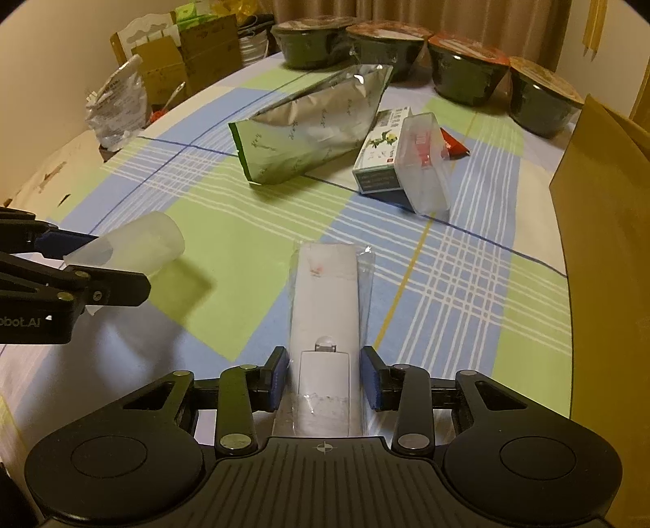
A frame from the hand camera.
How far away from the viewer does the spot at (537, 322) sit?
=> 0.177 meters
Where along the depth axis is the wrapped remote near (325, 308), counting from the camera?
=> 0.155 meters
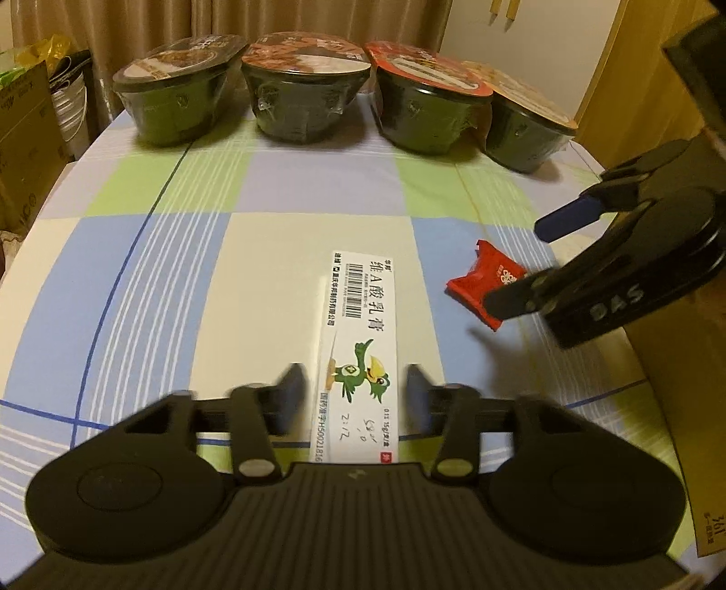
How far away from the viewer does the white medicine box near (358, 344) sit?
=> 0.195 meters
Where along the depth axis is the red packet near (480, 282), counting from the camera?
=> 0.223 meters
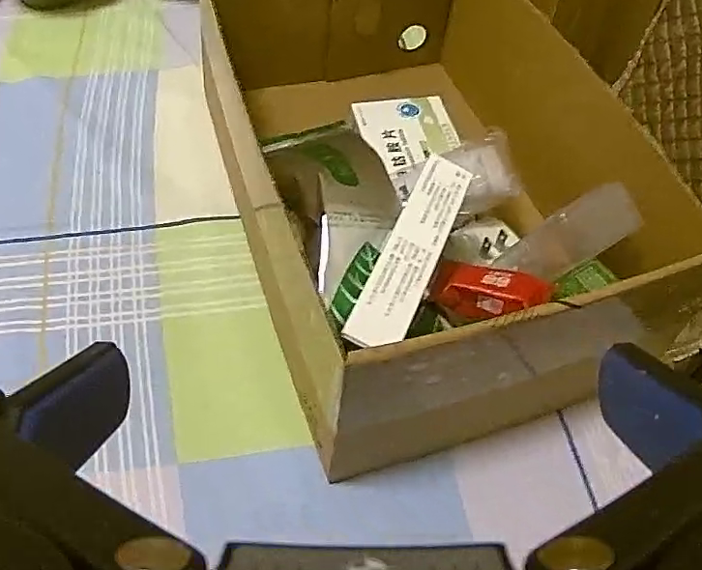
How far away from the viewer does the long white carton near (408, 260) sit?
=> 0.347 meters
Where along the depth axis is the spot at (190, 314), counting from the camera?
=> 0.438 meters
